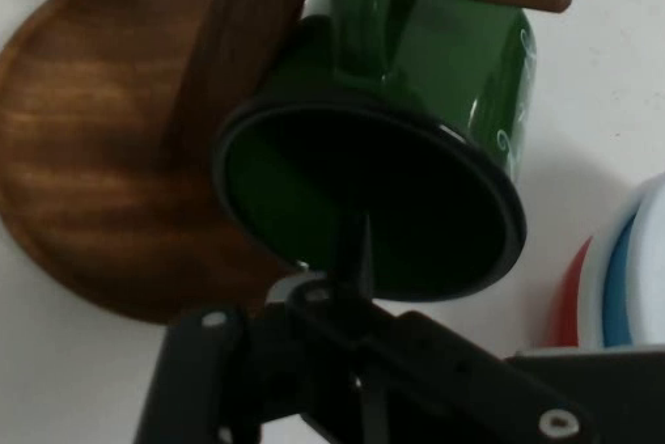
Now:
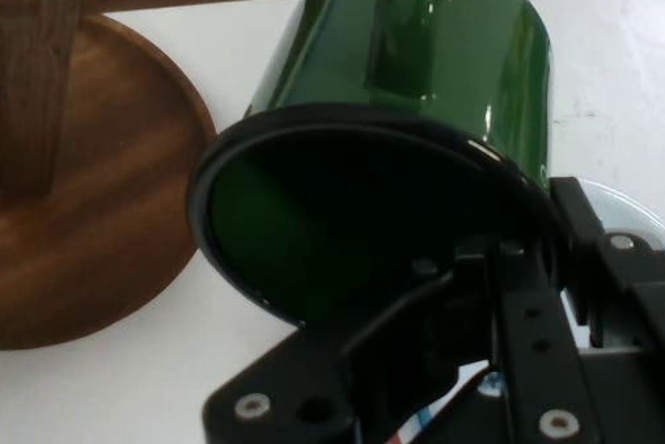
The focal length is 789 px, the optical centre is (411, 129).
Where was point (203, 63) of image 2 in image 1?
hidden
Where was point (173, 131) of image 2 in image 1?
hidden
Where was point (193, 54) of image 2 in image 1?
hidden
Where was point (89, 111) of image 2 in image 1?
hidden
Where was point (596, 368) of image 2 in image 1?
on the gripper
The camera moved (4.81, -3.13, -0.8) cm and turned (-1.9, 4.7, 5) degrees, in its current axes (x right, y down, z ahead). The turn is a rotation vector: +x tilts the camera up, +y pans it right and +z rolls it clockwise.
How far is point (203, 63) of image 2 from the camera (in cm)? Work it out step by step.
Match in image 1: hidden, so can't triangulate
Estimated depth: about 37.6 cm
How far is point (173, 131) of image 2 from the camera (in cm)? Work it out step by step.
Match in image 1: hidden, so can't triangulate
Estimated depth: about 34.4 cm
